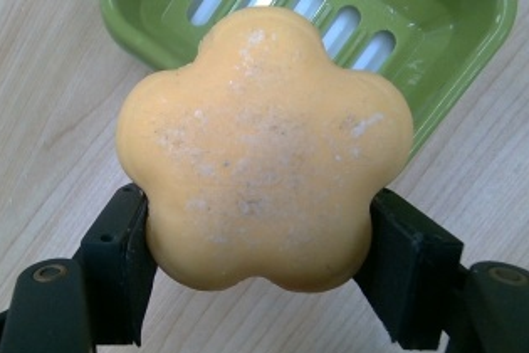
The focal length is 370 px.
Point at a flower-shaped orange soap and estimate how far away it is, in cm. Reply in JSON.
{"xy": [266, 133], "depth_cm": 6.3}
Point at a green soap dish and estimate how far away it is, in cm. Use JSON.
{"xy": [429, 41], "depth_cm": 13.8}
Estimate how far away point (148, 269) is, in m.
0.082
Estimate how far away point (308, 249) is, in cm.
6.8
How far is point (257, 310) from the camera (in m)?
0.171
